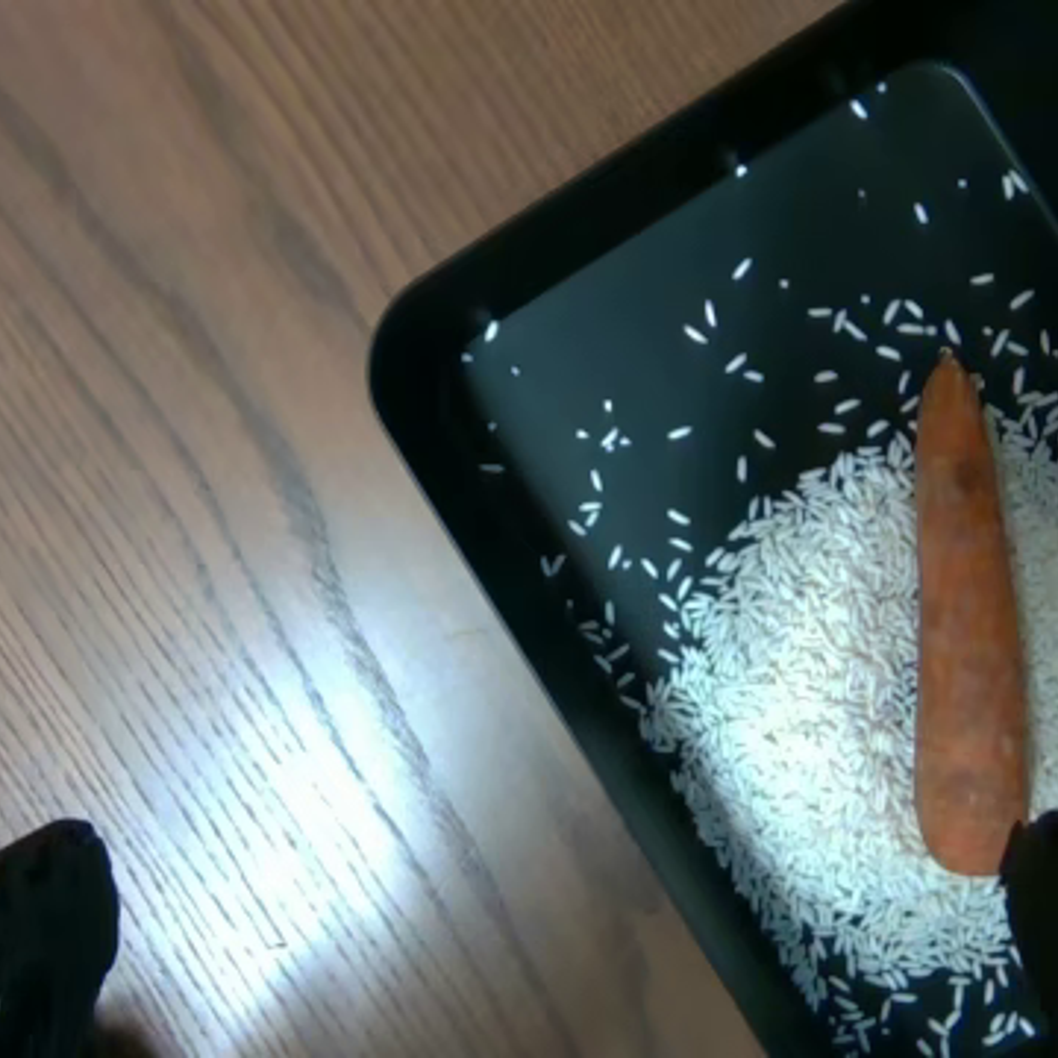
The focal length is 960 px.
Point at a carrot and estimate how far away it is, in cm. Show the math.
Position in the image: (974, 709)
Endpoints: (971, 380), (971, 874)
Span in pixels = 874 - 380 = 494 px
Physical span ≈ 12.4 cm
Distance from the camera = focal length × physical span / span in pixels = 960 × 12.4 / 494 = 24.1 cm
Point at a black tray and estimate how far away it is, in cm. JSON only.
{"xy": [595, 342], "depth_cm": 26.1}
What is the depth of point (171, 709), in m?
0.281
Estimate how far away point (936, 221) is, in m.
0.252
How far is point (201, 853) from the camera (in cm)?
28.3
